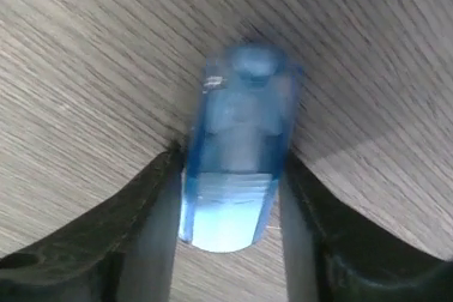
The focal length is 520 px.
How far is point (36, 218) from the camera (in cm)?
18.8
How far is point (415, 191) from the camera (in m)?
0.16
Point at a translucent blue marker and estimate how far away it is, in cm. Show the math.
Pixel: (241, 146)
Edges: (191, 138), (285, 158)
Size in the image = √((285 − 191)² + (158 − 138)²) = 96 px
Real size ≈ 2.5 cm
Depth = focal length × real size / size in the image = 520 × 2.5 / 96 = 13.5 cm
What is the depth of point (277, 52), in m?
0.12
